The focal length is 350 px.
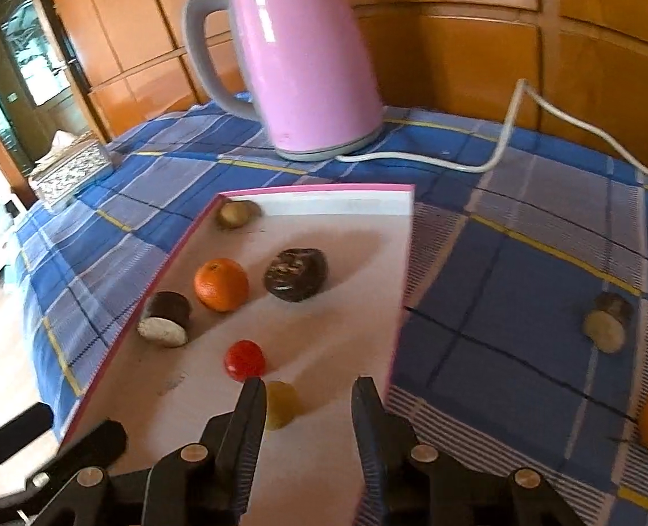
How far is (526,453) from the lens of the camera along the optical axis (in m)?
0.14

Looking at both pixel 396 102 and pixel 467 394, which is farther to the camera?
pixel 396 102

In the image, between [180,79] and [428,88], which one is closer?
[428,88]

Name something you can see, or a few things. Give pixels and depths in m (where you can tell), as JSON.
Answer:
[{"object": "pink kettle", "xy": [299, 61], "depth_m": 0.314}, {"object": "dark round fruit", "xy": [296, 266], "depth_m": 0.232}, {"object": "silver tissue box", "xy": [74, 169], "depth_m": 0.540}, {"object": "red tomato", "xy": [245, 358], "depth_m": 0.191}, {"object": "pink-rimmed tray", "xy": [402, 249]}, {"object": "greenish fruit", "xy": [236, 213], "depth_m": 0.312}]

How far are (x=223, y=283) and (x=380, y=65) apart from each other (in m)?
0.41

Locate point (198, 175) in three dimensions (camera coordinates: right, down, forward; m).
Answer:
(-0.170, -0.123, 0.449)

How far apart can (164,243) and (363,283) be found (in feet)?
0.73

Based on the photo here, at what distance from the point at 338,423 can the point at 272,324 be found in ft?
0.28

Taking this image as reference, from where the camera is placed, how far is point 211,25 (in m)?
0.58

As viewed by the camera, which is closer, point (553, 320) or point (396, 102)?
point (553, 320)

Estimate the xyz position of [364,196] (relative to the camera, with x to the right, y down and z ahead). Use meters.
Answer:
(0.033, -0.055, 0.284)

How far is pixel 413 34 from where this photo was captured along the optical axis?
1.282 ft

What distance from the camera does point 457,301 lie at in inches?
8.65

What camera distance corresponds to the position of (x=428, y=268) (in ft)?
0.80

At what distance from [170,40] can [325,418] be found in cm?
86.6

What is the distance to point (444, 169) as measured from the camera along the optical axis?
1.083 feet

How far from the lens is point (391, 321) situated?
0.21 metres

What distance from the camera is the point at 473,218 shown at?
0.27m
